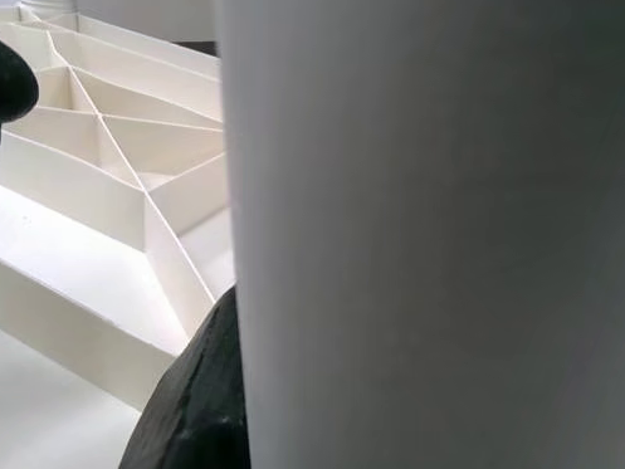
Estimate the real-world distance between the point at <610, 260> and the point at <321, 215>. Answer in millimeters. A rough figure will do. -> 29 millimeters
In this picture, how far from the camera is the point at <540, 97>? Answer in millimeters. A rough figure will do. -> 44 millimeters
Length of the straight line joining the point at <269, 67> and the point at <204, 389>? Answer in millimeters. A rough figure will do. -> 38 millimeters
How far is the point at <204, 389> from me, looking through this camera? Answer in millimeters. A rough figure will do. -> 63 millimeters
From this vantage point, how far off is the point at <321, 215>? Answer in millimeters. A rough figure will do. -> 54 millimeters
What's the z-distance of the point at <610, 260> from the camera? Answer in millimeters. A rough figure will do. -> 49 millimeters
Work out how far the point at <269, 67> is from the camera's viewpoint. Answer in millimeters. A rough figure will do. -> 51 millimeters
Let me know the depth of the point at <235, 453>. Answer in millimeters. A rough figure will do. -> 59 millimeters
